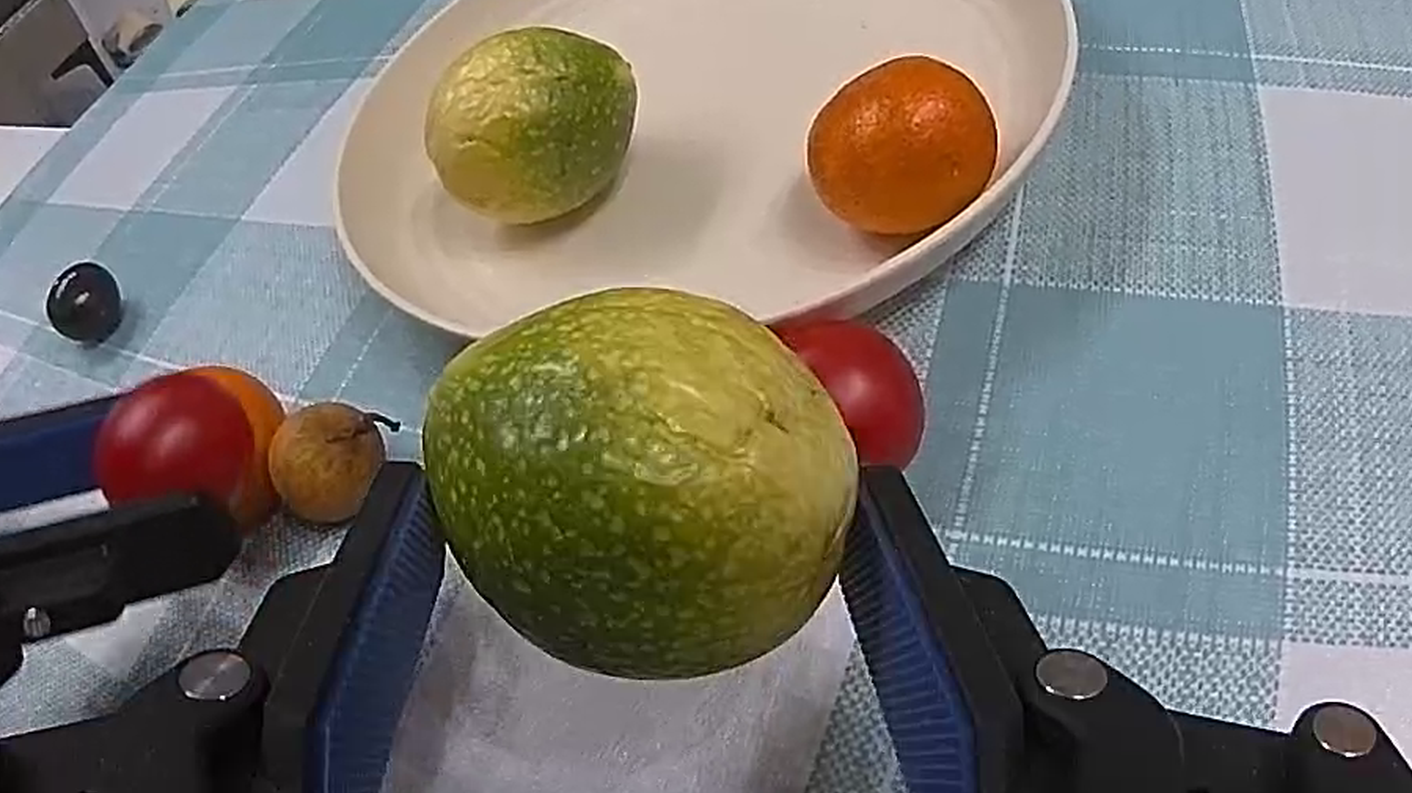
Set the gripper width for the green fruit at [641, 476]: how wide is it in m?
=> 0.047
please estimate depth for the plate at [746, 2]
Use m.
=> 0.311
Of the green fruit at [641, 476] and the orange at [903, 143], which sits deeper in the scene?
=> orange
